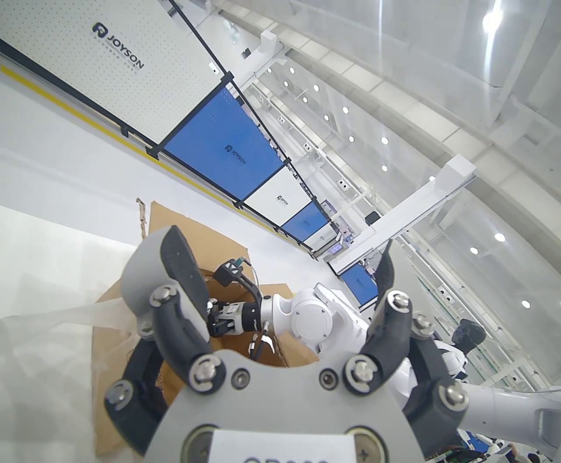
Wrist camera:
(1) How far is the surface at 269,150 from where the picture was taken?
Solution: About 118.7 in.
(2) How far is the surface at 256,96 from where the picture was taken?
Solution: About 292.1 in.
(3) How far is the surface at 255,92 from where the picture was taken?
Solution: About 291.9 in.
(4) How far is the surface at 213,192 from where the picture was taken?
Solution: About 117.9 in.
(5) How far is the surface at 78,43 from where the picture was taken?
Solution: About 52.7 in.
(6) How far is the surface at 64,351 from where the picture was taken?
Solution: About 11.4 in.
